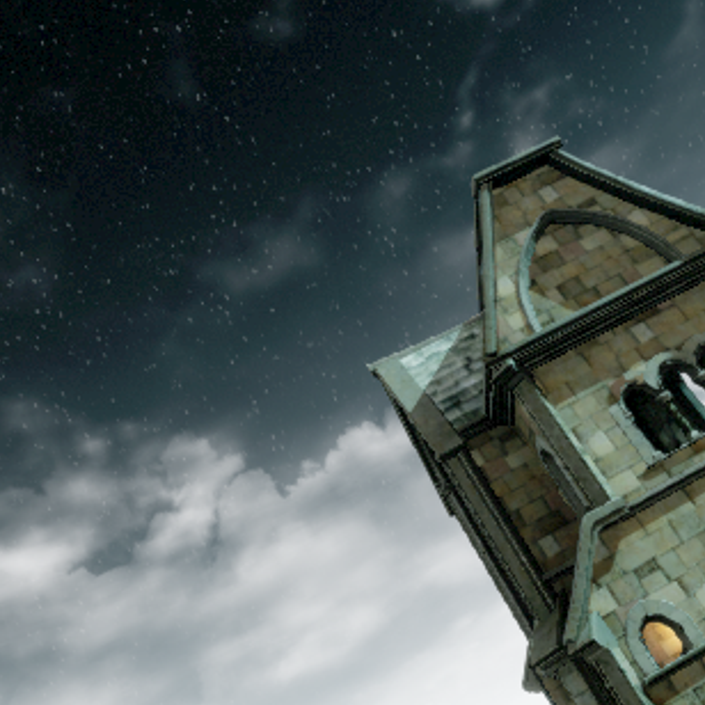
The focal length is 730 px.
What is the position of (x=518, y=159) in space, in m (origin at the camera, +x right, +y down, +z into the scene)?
(4.17, -4.66, 18.08)

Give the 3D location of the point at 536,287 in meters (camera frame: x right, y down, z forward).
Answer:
(4.41, -1.48, 17.02)

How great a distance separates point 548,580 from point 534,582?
32cm

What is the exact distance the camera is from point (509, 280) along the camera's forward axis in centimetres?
1690

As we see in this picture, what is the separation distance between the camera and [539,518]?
16.6 meters

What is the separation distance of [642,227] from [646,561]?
7906mm

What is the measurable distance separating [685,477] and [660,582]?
2.21 metres

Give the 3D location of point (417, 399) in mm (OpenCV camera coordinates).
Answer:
(1857, 1319, 19545)

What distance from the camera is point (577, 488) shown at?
15.1 metres

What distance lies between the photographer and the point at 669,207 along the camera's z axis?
16.7m

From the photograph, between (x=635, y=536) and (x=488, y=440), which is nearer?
(x=635, y=536)

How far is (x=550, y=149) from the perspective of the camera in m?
18.1

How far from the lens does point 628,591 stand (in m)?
13.2

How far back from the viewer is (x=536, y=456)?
56.6 feet

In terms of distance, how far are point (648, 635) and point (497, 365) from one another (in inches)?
421

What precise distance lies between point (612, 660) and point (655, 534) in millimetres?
2632

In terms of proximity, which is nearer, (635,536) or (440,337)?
(635,536)

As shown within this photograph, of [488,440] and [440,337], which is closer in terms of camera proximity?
[488,440]

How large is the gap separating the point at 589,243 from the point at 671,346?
3315 millimetres

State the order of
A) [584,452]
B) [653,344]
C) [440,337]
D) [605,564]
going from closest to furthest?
[605,564] < [584,452] < [653,344] < [440,337]

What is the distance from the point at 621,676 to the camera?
12311 mm

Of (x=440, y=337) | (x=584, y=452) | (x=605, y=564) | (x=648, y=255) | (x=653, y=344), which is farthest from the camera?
(x=440, y=337)

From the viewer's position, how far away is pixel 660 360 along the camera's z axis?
1546 centimetres
